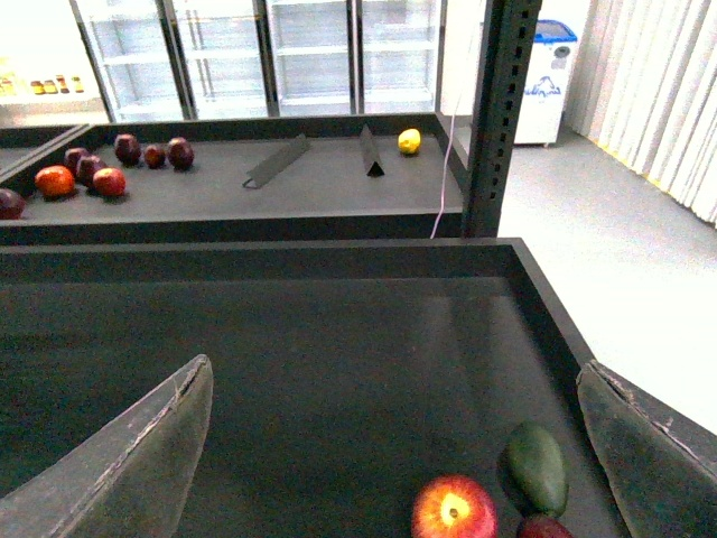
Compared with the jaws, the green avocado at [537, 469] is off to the right.
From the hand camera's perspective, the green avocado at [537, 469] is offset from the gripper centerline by 33 centimeters down.
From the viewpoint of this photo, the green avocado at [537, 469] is 46 centimeters away.
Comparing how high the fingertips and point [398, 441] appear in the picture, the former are higher.
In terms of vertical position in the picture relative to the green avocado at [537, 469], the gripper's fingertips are further up.
